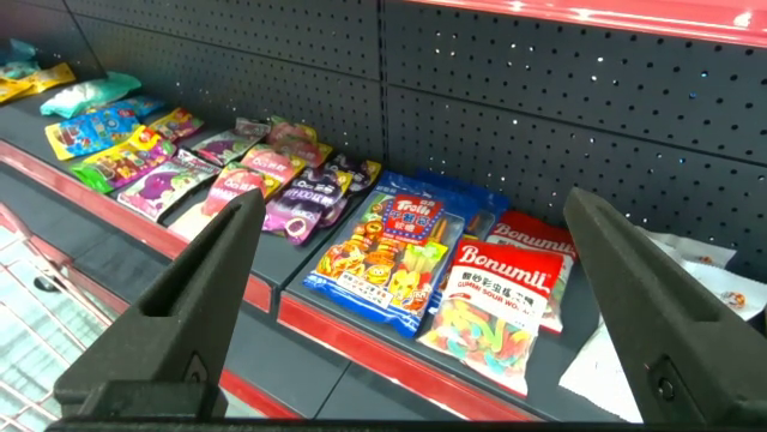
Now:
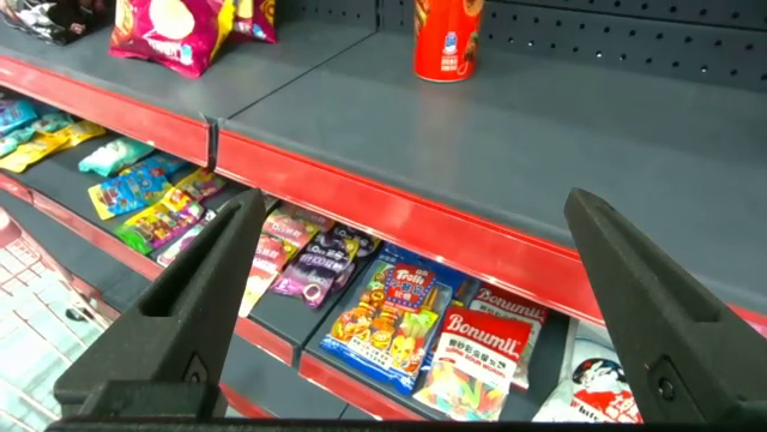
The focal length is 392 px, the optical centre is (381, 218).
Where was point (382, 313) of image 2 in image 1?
[380, 246]
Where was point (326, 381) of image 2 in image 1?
[311, 328]
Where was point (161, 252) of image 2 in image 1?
[122, 190]
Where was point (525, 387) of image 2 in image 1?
[558, 330]
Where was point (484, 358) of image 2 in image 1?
[507, 293]
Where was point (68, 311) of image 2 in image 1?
[37, 280]
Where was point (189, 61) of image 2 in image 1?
out of view
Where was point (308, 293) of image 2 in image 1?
[291, 228]
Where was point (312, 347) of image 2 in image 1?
[293, 287]
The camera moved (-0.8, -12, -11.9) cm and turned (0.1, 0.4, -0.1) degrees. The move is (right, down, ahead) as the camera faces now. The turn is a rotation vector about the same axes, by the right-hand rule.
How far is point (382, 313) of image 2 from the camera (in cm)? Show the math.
Match in image 1: (380, 246)
Lens distortion: small
With the camera's turn undone = (380, 246) rotated by (-0.1, -0.4, 0.1) degrees = (377, 247)
Shift in y = 247 - 313 = -66 px
Pixels from centre = 247 - 218 = 29 px
Depth = (focal length * move down - pixels from centre * move ahead) / shift = (392 * (-12) - 29 * (-11.9)) / (-66) = (-4704 - (-345.1)) / (-66) = -4358.9 / (-66) = 66.0 cm
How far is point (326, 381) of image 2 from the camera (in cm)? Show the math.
Match in image 1: (311, 328)
Lens distortion: small
With the camera's turn undone = (311, 328) rotated by (-0.1, -0.4, 0.1) degrees = (308, 329)
Shift in y = 329 - 381 = -52 px
Pixels from centre = 329 - 218 = 111 px
Depth = (focal length * move down - pixels from centre * move ahead) / shift = (392 * (-12) - 111 * (-11.9)) / (-52) = (-4704 - (-1320.9)) / (-52) = -3383.1 / (-52) = 65.1 cm
